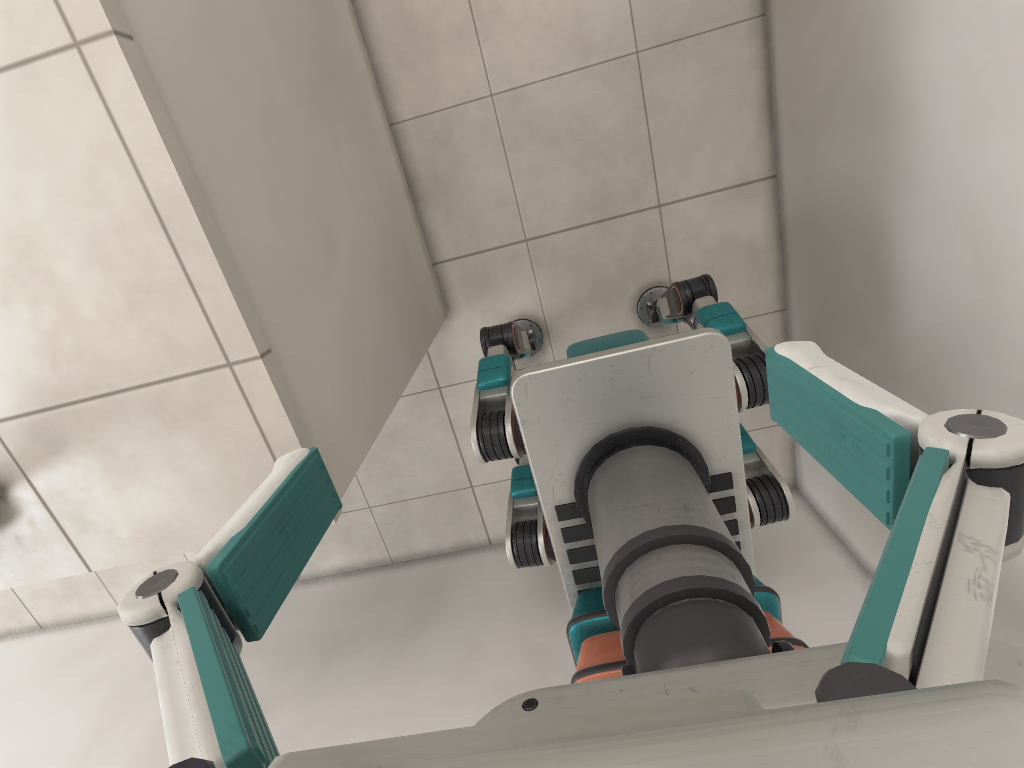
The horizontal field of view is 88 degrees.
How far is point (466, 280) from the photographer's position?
4.044 ft

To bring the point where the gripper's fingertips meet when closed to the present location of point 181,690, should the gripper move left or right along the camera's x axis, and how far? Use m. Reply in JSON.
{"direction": "left", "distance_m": 0.069}

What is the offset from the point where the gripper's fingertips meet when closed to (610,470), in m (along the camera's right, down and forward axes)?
(0.124, 0.101, 0.537)

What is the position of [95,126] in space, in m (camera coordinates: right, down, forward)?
(-0.313, -0.194, 0.397)

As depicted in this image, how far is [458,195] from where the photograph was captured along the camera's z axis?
116.3cm

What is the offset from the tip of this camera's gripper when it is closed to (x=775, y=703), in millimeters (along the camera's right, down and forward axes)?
(158, 186, 161)

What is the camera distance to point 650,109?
108.8 cm

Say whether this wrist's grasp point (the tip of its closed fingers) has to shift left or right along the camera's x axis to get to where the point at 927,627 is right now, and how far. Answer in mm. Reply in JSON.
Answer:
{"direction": "right", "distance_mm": 48}

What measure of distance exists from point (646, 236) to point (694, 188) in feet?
0.452

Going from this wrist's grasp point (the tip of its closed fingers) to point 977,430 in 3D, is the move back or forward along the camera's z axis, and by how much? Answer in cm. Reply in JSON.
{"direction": "back", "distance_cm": 7.5}

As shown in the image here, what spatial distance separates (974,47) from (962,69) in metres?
0.025

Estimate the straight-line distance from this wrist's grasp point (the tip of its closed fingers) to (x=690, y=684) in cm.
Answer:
29.5

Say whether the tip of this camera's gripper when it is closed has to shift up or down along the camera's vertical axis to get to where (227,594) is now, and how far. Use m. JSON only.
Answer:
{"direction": "down", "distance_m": 0.035}

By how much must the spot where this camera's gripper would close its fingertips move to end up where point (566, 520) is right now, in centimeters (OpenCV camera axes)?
(7.5, 19.4, 63.6)

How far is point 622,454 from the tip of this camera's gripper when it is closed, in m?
0.575

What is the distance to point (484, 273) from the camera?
1.225m

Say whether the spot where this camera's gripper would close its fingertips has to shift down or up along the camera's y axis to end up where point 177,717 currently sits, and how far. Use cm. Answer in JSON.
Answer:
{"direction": "down", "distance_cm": 4.3}

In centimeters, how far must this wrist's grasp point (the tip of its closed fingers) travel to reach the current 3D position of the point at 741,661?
31.4

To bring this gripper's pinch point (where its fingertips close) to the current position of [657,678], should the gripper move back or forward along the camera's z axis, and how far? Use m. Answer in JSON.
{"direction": "forward", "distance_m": 0.205}

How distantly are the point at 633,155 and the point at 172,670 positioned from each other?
47.17 inches
